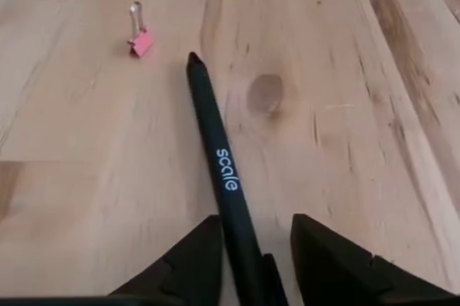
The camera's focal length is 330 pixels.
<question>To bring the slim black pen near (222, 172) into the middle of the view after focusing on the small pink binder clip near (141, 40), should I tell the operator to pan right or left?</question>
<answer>Right</answer>
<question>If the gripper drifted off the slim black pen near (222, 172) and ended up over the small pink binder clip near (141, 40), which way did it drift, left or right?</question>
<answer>Left</answer>
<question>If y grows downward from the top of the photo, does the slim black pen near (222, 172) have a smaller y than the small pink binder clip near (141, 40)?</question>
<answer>No</answer>
